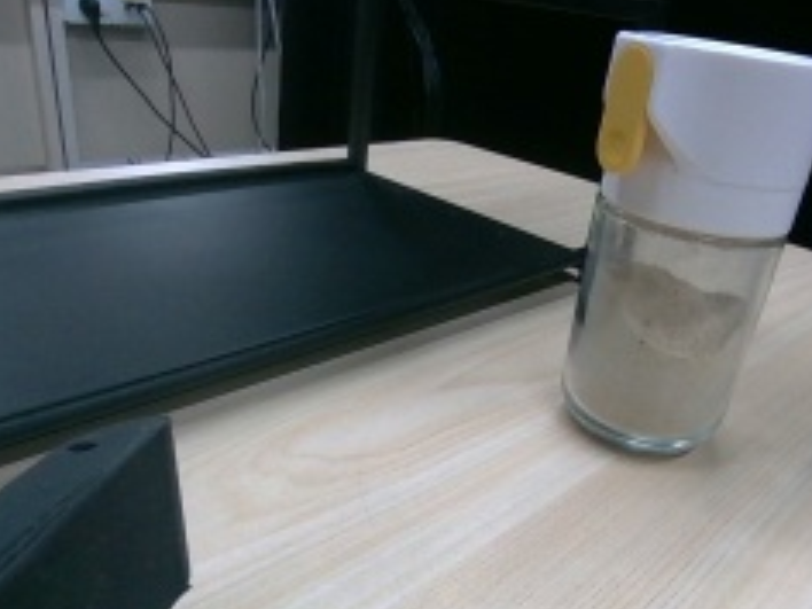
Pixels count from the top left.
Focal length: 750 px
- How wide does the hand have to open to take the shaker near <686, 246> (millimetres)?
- 58 mm
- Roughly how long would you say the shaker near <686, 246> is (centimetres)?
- 12.9 cm
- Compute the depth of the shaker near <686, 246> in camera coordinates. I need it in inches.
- 8.7 in
